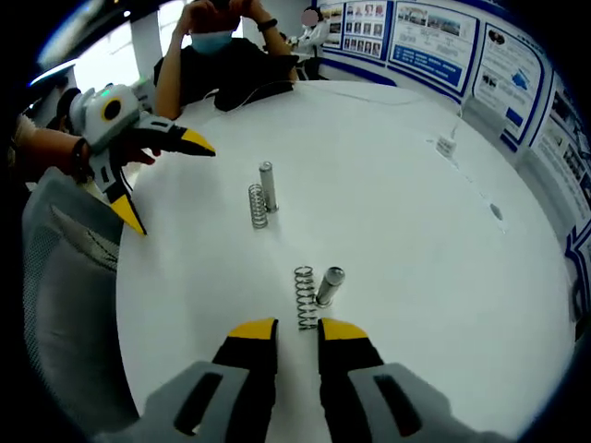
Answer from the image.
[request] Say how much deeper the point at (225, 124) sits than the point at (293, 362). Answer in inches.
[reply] 8.5
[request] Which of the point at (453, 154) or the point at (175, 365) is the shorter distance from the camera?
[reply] point at (175, 365)
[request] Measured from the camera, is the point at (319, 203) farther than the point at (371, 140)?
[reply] No.
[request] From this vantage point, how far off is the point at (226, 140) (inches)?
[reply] 11.6
